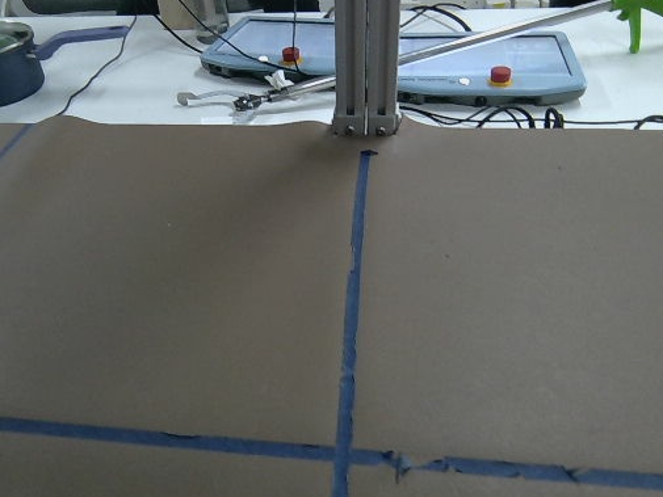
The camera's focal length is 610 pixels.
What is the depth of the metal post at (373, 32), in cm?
57.1
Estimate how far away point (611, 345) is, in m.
0.412
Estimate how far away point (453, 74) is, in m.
0.922
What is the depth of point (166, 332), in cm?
44.6
